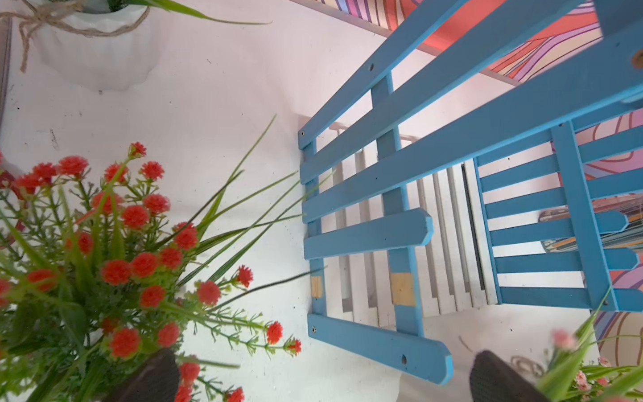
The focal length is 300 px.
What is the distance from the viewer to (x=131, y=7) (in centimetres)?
20.8

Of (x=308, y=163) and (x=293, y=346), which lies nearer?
(x=293, y=346)

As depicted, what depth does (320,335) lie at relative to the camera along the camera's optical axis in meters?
0.272

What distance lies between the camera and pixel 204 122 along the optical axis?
0.298 m

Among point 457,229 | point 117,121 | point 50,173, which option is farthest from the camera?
point 457,229

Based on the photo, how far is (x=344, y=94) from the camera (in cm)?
25.5

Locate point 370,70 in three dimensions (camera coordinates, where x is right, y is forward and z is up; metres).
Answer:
(0.037, 0.223, 0.092)

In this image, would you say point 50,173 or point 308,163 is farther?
point 308,163

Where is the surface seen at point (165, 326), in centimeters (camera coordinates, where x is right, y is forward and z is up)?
(-6.5, 12.4, -4.9)

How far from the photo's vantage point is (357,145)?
0.767 ft

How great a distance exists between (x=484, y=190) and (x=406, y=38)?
1.117 feet

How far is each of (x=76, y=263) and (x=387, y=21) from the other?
0.505 metres

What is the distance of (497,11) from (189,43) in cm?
28.6

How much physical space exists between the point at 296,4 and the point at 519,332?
1.796ft

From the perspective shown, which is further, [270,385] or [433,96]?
[270,385]

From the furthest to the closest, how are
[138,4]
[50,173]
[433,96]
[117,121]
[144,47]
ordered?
[117,121] > [144,47] > [138,4] > [433,96] > [50,173]

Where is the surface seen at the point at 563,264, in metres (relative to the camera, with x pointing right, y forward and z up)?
(0.289, 0.359, -0.071)

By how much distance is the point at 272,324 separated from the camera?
15.1cm

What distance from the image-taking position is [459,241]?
0.420m

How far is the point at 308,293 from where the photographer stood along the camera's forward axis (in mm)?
314

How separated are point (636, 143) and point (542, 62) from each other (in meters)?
0.374

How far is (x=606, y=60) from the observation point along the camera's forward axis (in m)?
0.102

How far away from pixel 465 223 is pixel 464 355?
163mm
